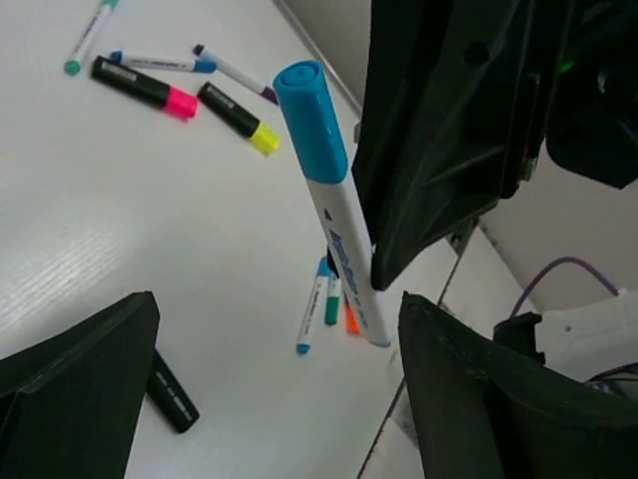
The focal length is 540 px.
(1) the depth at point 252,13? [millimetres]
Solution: about 690mm
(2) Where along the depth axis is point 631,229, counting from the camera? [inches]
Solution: about 31.2in
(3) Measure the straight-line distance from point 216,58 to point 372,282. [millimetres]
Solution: about 501mm
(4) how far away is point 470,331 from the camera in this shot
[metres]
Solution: about 0.113m
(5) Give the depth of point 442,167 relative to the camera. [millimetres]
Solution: about 187mm
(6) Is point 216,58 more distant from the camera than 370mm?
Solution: yes
